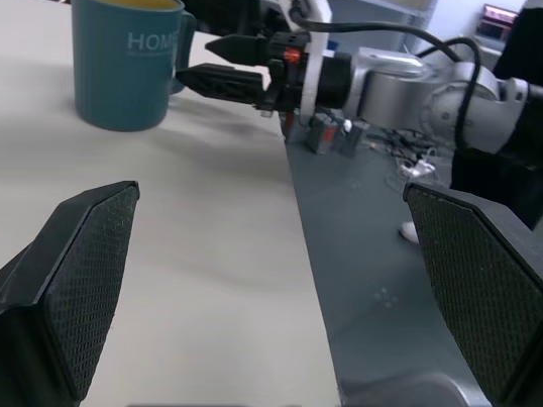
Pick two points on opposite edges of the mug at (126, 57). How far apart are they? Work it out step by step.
Actual size ≈ 7.7 cm
Opposite edges: (73, 57), (176, 57)
Apparent size = 176 - 73 = 103 px
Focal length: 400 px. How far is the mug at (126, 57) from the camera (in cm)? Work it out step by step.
Depth = focal length · actual size / apparent size = 400 · 7.7 / 103 = 29.9 cm
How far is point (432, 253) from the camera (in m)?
0.090
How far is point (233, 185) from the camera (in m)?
0.285
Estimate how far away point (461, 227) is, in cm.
7.9
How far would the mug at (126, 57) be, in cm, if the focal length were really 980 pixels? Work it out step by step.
Depth = focal length · actual size / apparent size = 980 · 7.7 / 103 = 73.3 cm
